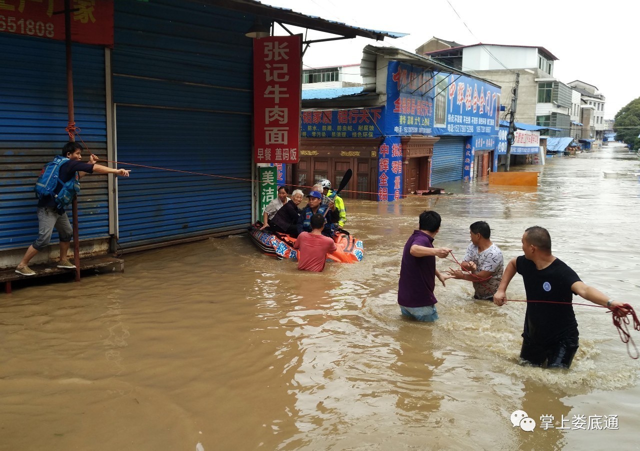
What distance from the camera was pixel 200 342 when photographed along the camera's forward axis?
5.78 metres

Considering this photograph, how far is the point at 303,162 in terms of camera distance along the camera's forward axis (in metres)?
22.7

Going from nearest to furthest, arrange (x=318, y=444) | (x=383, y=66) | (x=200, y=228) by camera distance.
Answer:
(x=318, y=444), (x=200, y=228), (x=383, y=66)

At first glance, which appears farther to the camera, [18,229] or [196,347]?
[18,229]

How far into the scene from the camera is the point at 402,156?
830 inches

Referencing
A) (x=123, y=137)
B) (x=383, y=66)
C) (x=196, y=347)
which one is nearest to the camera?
(x=196, y=347)

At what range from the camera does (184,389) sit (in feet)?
15.3

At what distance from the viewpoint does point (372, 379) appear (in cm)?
507

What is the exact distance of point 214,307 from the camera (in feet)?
23.0

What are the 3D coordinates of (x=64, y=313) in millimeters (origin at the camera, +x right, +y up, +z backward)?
(-3104, -1062, -6465)

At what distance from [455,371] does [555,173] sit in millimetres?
36734

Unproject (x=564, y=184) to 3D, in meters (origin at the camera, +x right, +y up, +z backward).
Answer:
(13.37, 2.22, -29.17)

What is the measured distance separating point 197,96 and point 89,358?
6.59m

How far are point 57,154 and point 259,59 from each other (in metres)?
4.87

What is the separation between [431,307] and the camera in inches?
253

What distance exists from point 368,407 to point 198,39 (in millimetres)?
8328

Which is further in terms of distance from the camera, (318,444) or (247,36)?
(247,36)

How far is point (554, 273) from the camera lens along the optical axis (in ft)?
15.4

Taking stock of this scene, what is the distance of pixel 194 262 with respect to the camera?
941cm

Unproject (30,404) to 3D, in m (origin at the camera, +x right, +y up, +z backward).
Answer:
(-2.32, -1.44, -4.27)

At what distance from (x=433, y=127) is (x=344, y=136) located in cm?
554

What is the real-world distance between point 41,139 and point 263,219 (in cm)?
511

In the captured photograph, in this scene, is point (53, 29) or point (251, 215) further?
point (251, 215)
